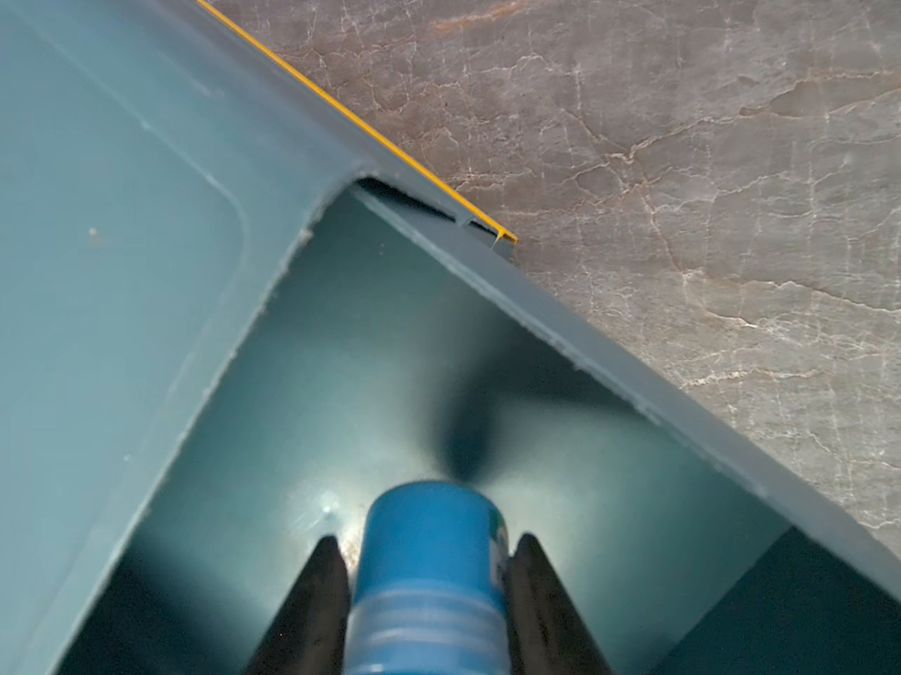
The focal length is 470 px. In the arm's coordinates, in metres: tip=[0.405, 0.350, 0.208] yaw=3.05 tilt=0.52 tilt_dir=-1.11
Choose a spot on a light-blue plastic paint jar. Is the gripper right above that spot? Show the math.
Light-blue plastic paint jar: pixel (428, 648)
Going straight down, the gripper lands at: (423, 568)
Gap right in the picture ≈ 0.009 m
Gap up in the picture ≈ 0.005 m (as if seen from straight overhead; perspective puts the point's pixel below the landing spot)
Picture right, in the arm's axes = (cos(yaw), sin(yaw)) = (cos(3.05), sin(3.05)) = (-0.996, 0.091)
Picture up, in the arm's axes = (-sin(yaw), cos(yaw)) = (-0.091, -0.996)
Move = gap right × picture right + gap up × picture up = 0.009 × (-0.996, 0.091) + 0.005 × (-0.091, -0.996) = (-0.009, -0.004) m
Goal = tip + move = (0.405, 0.350) + (-0.009, -0.004) = (0.396, 0.346) m
Distance to move = √((-0.009)² + (-0.004)²) = 0.010 m
Lined up (within 0.02 m)? 0.010 < 0.02, so yes
